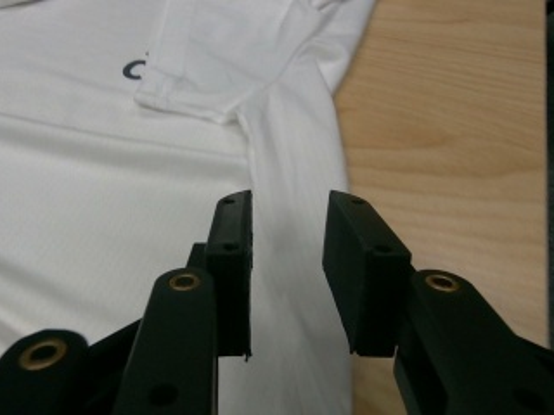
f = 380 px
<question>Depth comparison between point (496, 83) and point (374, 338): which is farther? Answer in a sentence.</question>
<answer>From the camera's viewpoint, the farther of point (496, 83) and point (374, 338) is point (496, 83).</answer>
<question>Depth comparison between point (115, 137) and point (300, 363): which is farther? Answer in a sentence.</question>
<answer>From the camera's viewpoint, the farther of point (115, 137) and point (300, 363) is point (115, 137).</answer>
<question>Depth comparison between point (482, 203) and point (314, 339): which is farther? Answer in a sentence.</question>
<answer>From the camera's viewpoint, the farther of point (482, 203) and point (314, 339) is point (482, 203).</answer>
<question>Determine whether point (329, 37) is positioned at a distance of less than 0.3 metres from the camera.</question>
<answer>yep</answer>
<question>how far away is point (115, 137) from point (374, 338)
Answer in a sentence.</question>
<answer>The real-world distance between point (374, 338) and point (115, 137) is approximately 0.153 metres.</answer>
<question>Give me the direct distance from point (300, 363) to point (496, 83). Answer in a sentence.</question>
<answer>The straight-line distance between point (300, 363) and point (496, 83) is 0.176 metres.</answer>
